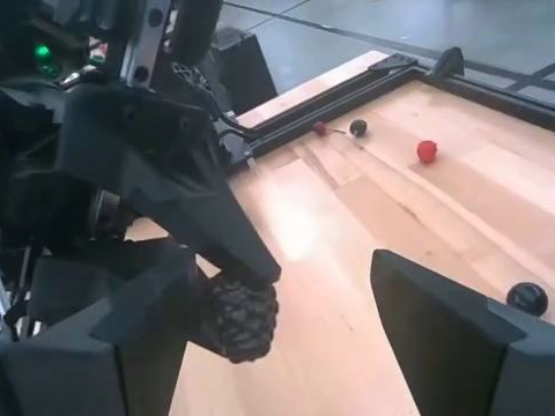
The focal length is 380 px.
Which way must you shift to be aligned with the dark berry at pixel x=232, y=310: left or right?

Confirmed: left.

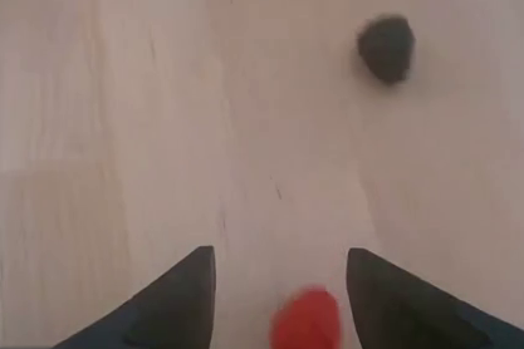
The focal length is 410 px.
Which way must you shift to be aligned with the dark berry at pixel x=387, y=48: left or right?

Confirmed: right.

